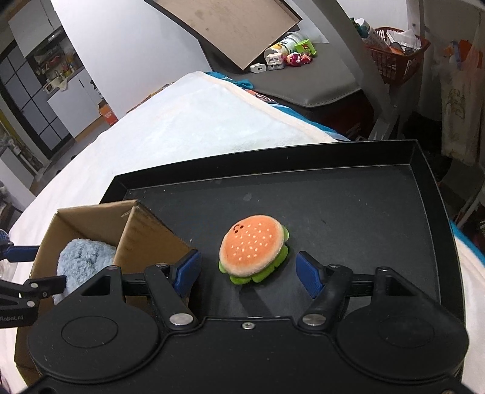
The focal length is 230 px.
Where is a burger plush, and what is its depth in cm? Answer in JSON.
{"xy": [253, 248], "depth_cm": 17.7}
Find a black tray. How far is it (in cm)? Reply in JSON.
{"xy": [362, 207], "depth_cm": 19.8}
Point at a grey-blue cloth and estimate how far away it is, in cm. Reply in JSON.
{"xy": [83, 257], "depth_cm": 17.6}
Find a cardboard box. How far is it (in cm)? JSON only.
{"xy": [241, 29], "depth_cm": 54.9}
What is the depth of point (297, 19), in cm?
59.7
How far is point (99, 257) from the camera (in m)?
0.182
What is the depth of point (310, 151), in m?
0.228
